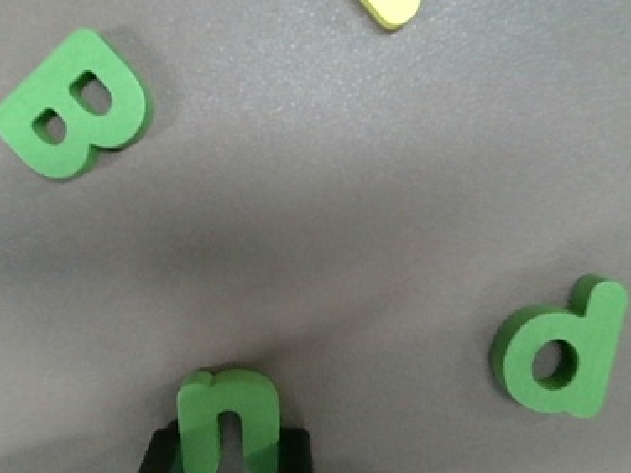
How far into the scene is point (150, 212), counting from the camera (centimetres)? About 14.7 cm
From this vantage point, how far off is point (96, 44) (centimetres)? About 13.5 cm
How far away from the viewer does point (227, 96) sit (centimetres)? About 14.4 cm
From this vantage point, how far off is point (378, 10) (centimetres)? About 13.6 cm
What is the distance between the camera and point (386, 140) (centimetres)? About 14.7 cm
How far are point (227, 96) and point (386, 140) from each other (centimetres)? About 3.7 cm
